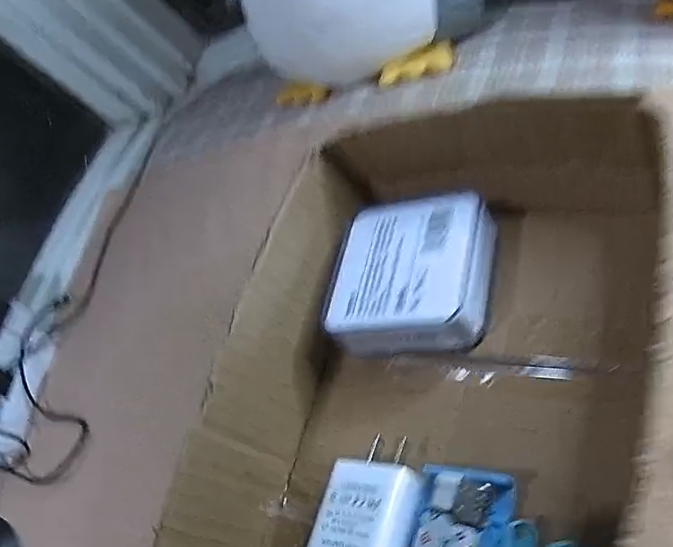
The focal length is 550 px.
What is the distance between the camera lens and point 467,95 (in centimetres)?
34.2

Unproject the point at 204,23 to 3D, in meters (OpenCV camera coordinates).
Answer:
(-0.168, -0.319, 0.626)

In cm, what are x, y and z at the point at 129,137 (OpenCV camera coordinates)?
(-26.1, -18.5, 65.8)

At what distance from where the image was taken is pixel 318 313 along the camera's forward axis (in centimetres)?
27.1

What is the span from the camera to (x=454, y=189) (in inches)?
10.47

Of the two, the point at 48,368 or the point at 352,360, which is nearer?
the point at 352,360

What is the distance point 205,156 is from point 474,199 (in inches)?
12.99

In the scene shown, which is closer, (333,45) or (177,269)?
(333,45)

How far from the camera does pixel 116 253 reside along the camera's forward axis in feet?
1.68

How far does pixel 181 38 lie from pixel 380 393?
563mm

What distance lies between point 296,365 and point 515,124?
0.15m

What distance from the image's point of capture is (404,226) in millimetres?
252

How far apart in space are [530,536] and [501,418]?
0.05 meters

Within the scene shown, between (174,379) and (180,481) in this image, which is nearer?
(180,481)

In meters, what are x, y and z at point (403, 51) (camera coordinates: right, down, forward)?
(0.042, -0.165, 0.379)

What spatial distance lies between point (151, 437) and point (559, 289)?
0.26m

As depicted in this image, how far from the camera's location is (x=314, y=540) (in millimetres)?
191

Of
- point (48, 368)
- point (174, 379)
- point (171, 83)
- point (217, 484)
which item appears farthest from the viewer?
point (171, 83)

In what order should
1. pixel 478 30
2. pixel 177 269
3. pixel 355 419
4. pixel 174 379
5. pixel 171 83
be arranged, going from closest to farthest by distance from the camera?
pixel 355 419 → pixel 174 379 → pixel 478 30 → pixel 177 269 → pixel 171 83

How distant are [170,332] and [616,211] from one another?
29.4 centimetres

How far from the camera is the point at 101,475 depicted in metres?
0.35

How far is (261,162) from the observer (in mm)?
431

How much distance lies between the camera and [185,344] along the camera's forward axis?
0.36 meters
